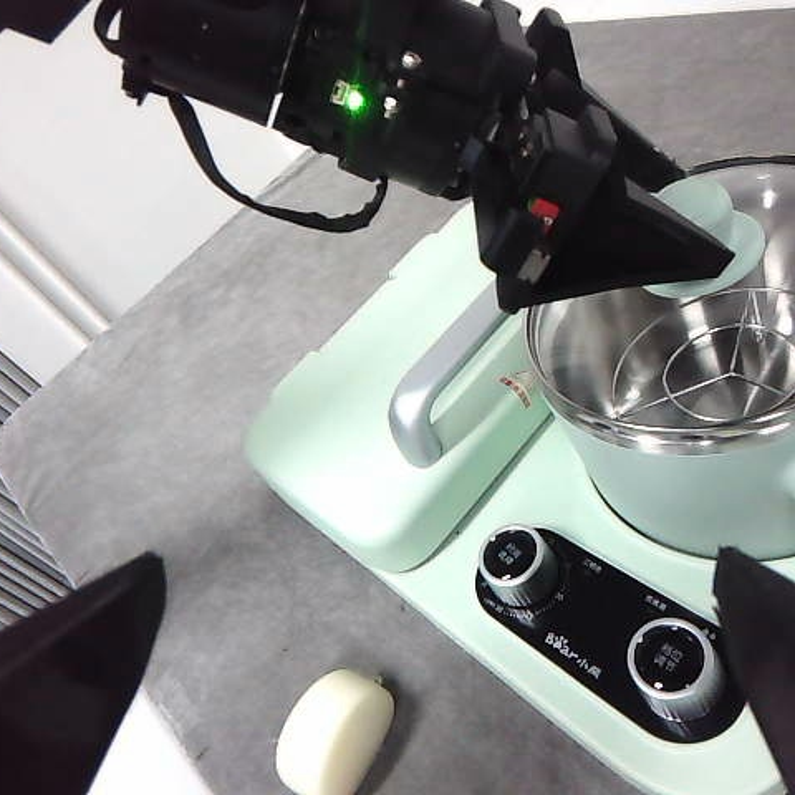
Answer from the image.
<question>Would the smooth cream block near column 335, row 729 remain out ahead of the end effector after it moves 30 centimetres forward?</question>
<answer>No</answer>
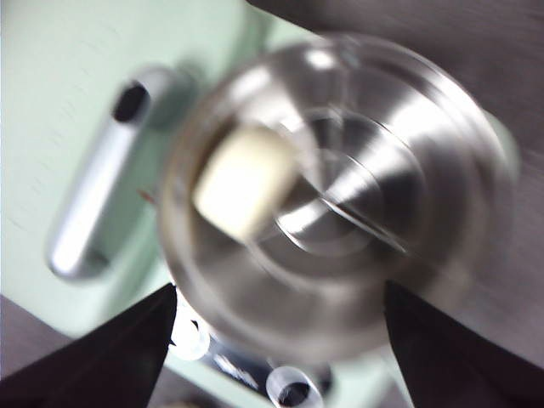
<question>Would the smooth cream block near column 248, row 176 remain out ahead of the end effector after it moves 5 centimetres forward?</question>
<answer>Yes</answer>
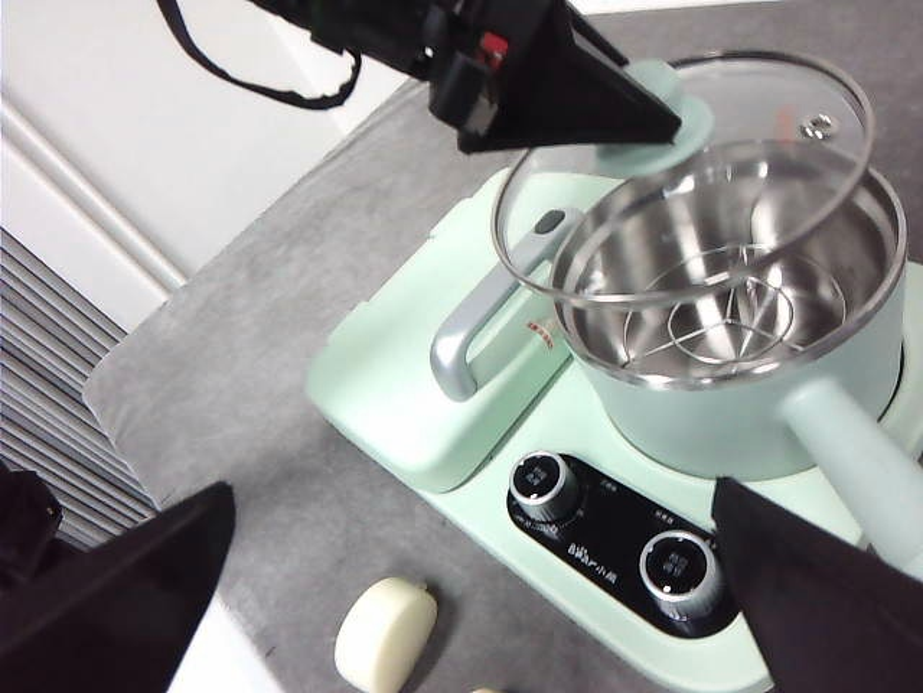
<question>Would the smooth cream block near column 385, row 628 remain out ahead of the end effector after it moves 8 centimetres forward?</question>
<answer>Yes</answer>
